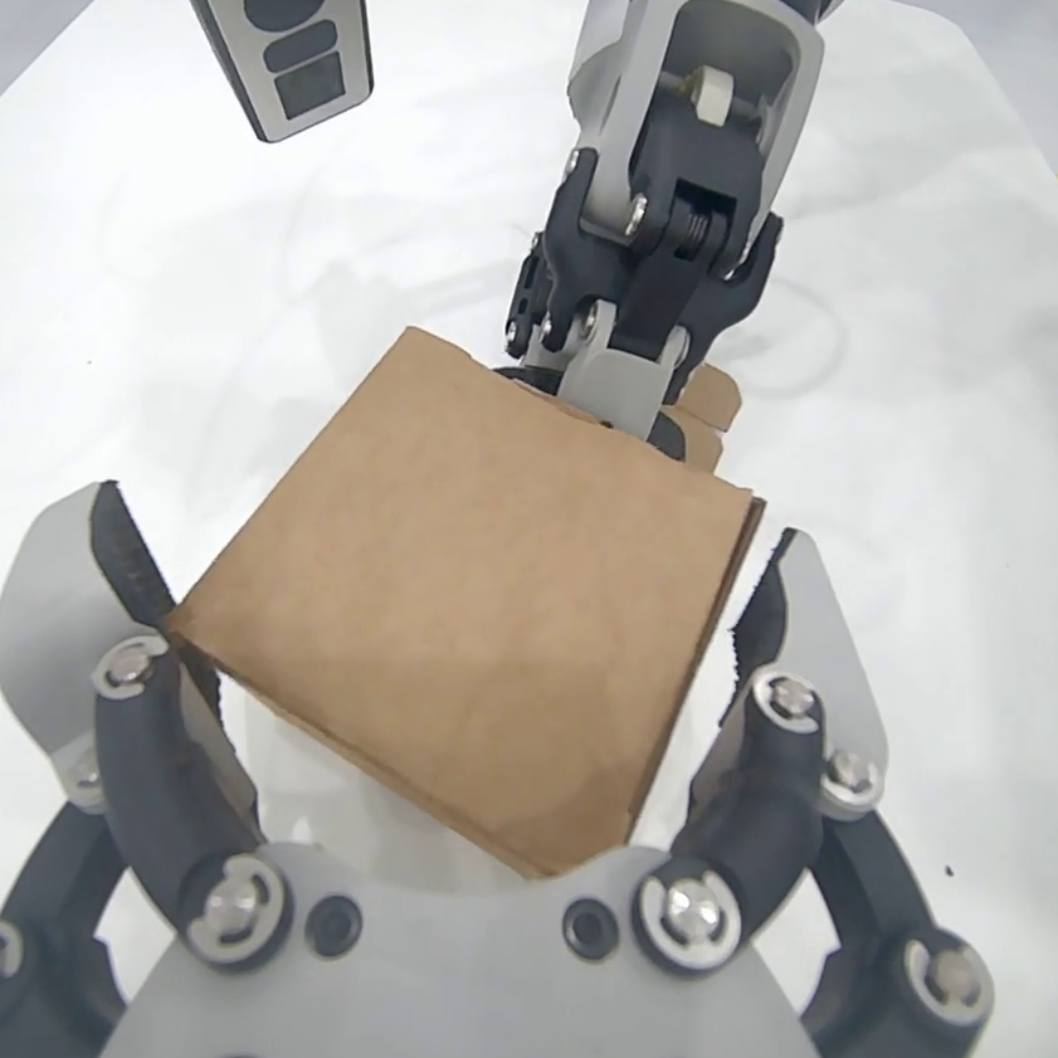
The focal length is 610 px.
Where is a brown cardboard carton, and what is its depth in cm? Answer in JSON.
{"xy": [478, 588], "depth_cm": 10.4}
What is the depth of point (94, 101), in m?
0.306
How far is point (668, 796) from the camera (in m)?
0.165
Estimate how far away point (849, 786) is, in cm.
7.9
